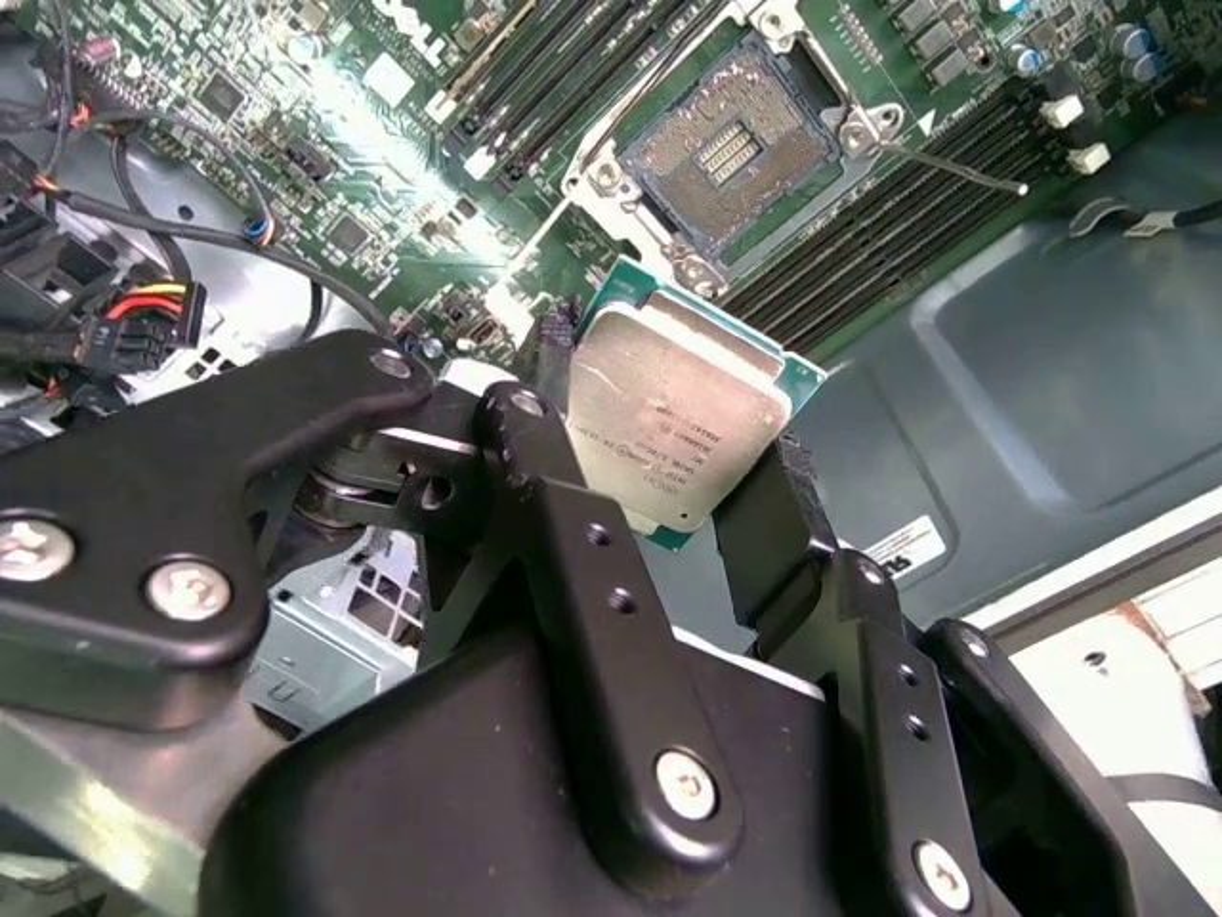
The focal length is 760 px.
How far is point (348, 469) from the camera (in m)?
0.103
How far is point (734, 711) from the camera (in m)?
0.085
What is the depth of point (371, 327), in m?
0.319
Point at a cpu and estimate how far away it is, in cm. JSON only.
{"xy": [671, 430], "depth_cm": 14.9}
